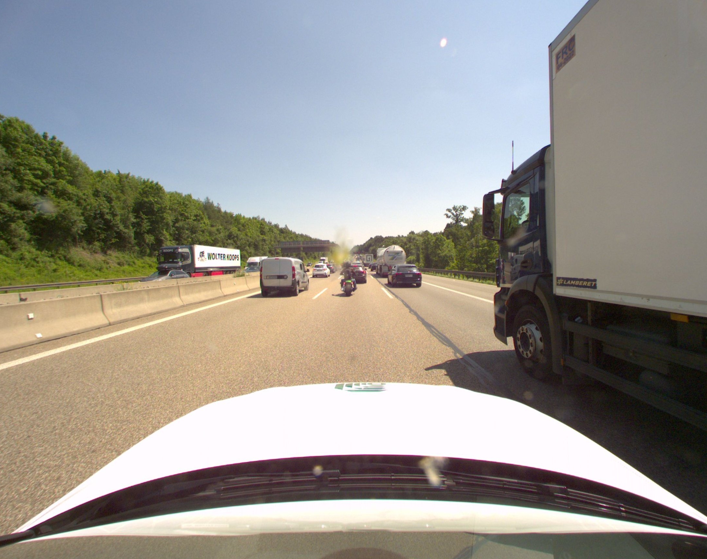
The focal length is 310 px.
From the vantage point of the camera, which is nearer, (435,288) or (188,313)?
(188,313)

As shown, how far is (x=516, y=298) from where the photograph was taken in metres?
4.51

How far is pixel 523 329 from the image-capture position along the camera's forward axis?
4.32 m

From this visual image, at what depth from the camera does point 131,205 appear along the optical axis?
175 ft

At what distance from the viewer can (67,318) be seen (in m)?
7.29

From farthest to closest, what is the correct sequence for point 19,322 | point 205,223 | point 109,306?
point 205,223 > point 109,306 > point 19,322

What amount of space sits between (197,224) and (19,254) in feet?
133

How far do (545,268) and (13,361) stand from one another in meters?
8.25

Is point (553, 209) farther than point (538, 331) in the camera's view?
No

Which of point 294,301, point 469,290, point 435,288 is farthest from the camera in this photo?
point 435,288

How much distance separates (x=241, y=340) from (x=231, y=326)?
5.48ft

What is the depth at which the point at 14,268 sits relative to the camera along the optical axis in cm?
3102

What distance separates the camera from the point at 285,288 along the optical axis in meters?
14.5

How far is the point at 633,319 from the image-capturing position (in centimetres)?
316

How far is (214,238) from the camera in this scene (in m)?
77.8

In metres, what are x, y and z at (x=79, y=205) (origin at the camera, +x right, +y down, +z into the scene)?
(-34.85, -9.29, 39.92)

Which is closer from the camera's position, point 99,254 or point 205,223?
point 99,254

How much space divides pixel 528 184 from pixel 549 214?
847 millimetres

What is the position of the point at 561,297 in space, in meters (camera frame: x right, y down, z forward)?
(2.18, 0.18, 3.30)

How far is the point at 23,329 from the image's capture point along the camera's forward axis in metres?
6.33

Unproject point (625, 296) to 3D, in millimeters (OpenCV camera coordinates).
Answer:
(2294, 140, 2645)

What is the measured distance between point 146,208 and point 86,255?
13.7 metres

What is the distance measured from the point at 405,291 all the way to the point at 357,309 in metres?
6.79
